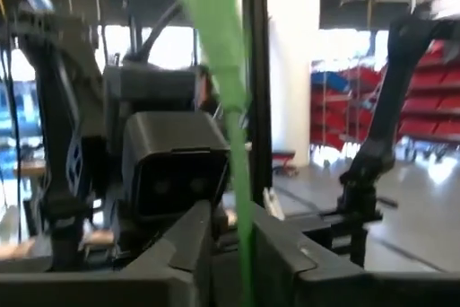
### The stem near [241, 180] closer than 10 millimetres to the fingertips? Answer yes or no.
no

